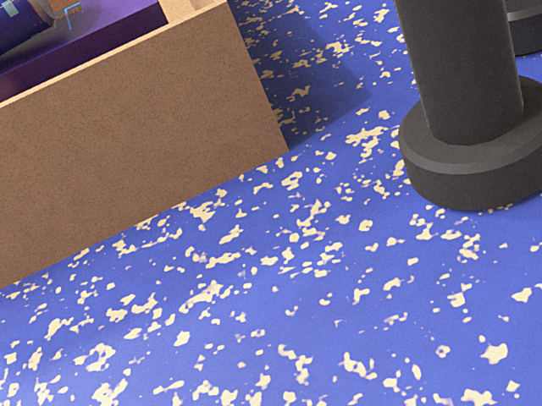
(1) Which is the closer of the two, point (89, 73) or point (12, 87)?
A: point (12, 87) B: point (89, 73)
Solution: B
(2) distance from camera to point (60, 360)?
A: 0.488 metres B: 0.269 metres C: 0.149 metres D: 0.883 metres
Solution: A
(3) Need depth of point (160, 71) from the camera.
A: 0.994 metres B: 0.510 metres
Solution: B
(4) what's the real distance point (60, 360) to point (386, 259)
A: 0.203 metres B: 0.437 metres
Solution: A
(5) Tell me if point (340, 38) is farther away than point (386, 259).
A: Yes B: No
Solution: A
